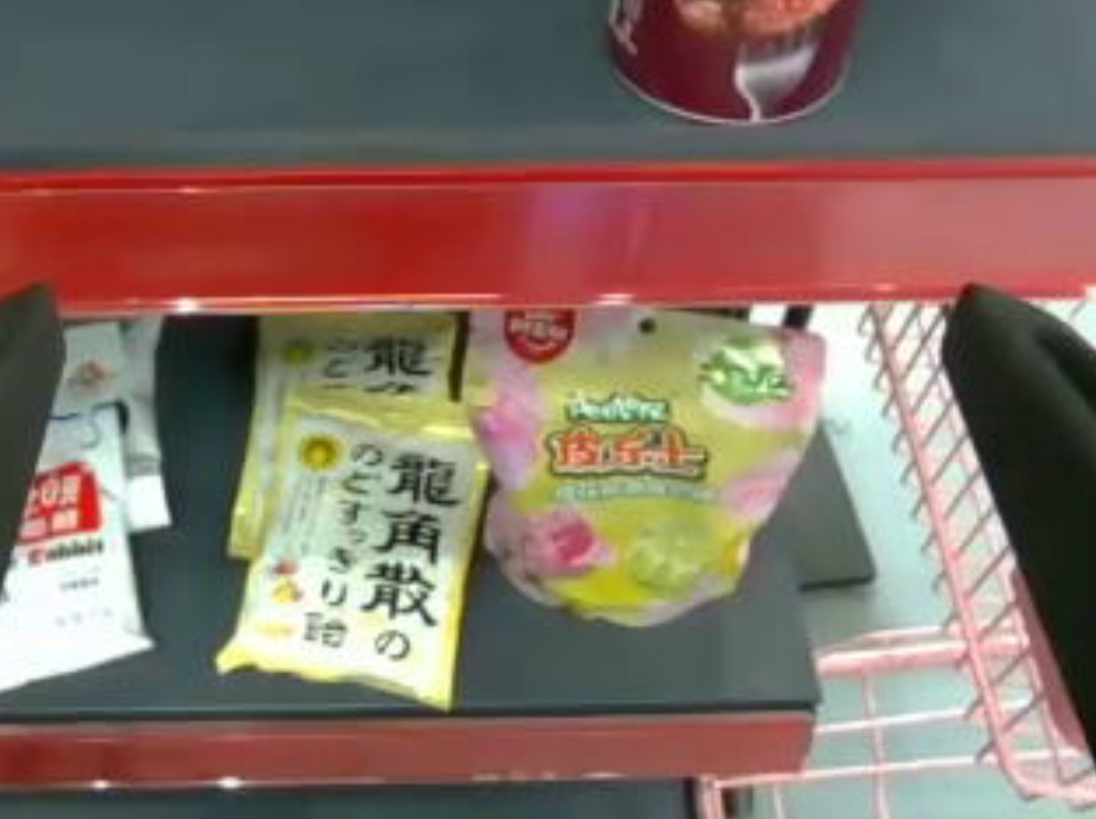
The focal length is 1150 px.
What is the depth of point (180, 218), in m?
0.307
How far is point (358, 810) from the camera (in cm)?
98.9
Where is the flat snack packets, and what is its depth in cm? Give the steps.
Pixel: (397, 523)
Endpoints: (334, 682), (382, 395)
Span in pixels = sqrt((382 - 334)^2 + (682 - 395)^2) = 291 px
True span: about 18.2 cm
Distance = focal length * true span / span in pixels = 1150 * 18.2 / 291 = 71.9 cm
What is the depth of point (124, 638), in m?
0.658
